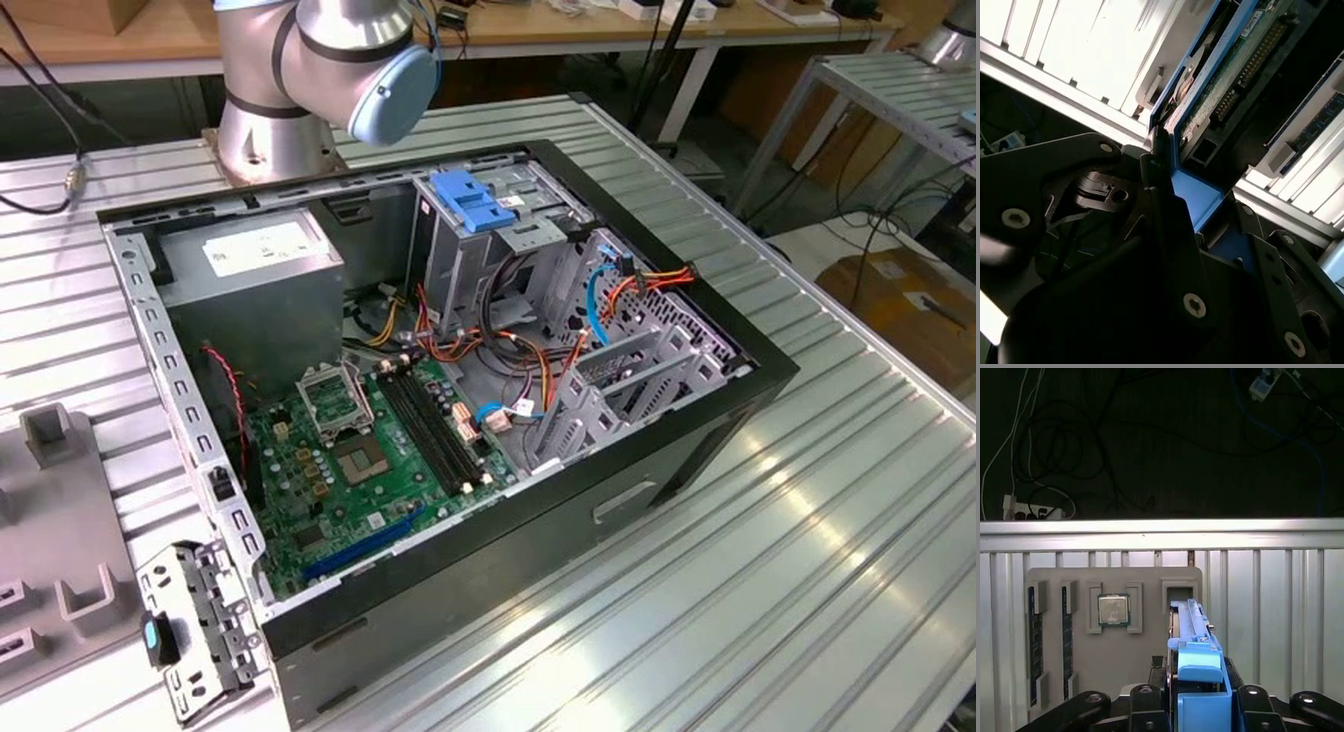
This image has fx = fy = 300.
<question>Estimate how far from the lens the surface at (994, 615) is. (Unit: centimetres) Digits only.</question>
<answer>37.1</answer>
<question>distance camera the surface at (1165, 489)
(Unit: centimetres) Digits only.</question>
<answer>119.7</answer>
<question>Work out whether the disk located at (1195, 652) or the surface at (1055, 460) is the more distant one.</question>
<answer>surface at (1055, 460)</answer>
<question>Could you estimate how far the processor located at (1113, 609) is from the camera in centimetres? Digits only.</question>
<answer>34.5</answer>
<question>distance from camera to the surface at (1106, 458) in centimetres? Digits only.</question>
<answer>120.5</answer>
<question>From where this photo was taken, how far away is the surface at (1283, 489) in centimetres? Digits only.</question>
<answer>118.4</answer>
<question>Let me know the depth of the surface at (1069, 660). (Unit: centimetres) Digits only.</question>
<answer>35.2</answer>
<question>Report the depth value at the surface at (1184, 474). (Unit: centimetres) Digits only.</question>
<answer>119.4</answer>
